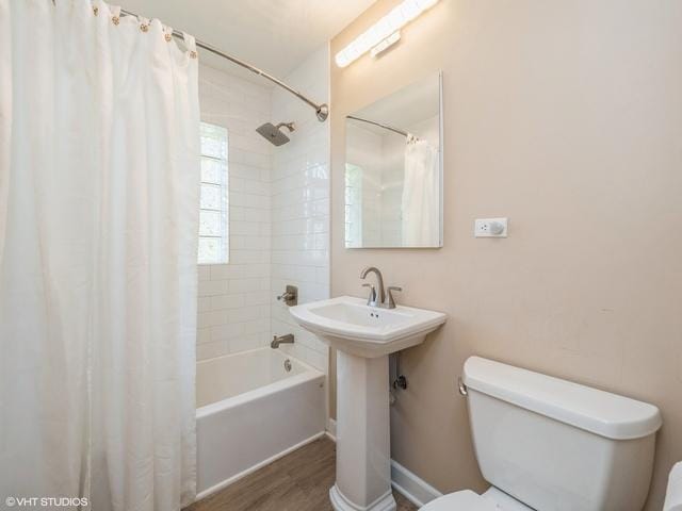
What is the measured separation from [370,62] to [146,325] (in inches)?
65.3

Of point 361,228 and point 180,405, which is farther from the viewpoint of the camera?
point 361,228

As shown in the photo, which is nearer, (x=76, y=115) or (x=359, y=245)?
(x=76, y=115)

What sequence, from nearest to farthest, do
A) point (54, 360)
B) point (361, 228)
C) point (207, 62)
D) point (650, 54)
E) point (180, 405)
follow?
point (650, 54)
point (54, 360)
point (180, 405)
point (361, 228)
point (207, 62)

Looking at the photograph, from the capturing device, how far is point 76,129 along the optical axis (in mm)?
1030

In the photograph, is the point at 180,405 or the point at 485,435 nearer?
the point at 485,435

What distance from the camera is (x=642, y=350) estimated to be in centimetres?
79

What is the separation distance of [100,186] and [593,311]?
1717mm

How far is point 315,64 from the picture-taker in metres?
1.86

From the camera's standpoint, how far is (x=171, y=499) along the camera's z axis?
1.20 metres

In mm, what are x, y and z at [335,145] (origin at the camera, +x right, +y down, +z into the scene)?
(-36, -671, 1747)

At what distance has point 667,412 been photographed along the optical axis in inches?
29.8

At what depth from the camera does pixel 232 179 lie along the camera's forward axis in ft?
7.06

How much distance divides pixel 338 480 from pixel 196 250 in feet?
4.08

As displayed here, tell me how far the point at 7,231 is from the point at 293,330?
5.02 feet

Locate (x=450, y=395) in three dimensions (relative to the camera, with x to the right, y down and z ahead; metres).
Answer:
(0.46, 0.59, 1.21)

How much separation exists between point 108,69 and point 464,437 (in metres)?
1.98

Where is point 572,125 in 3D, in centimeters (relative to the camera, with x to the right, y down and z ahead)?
(72, -41, 90)

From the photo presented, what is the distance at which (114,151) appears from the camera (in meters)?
1.11

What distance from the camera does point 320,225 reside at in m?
1.85

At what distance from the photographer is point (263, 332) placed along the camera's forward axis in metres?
2.33

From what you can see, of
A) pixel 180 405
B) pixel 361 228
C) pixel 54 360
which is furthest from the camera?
pixel 361 228

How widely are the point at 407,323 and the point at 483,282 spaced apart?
332 millimetres
